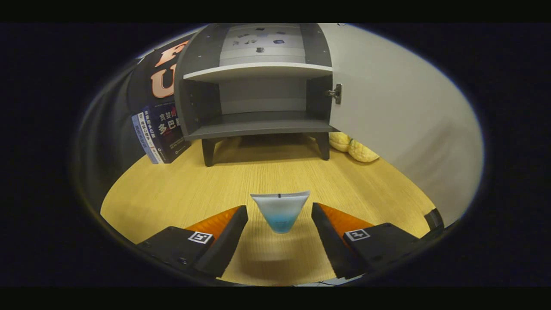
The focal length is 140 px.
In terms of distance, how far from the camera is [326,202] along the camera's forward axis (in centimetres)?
20.9

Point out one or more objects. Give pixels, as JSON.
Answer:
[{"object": "yellow plush toy", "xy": [353, 147]}, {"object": "wooden table", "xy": [181, 189]}, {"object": "dark cloth wall", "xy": [142, 78]}]

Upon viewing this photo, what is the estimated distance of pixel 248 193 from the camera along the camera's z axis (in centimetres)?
22.8

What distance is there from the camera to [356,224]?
0.266 feet

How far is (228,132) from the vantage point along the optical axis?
0.245 metres
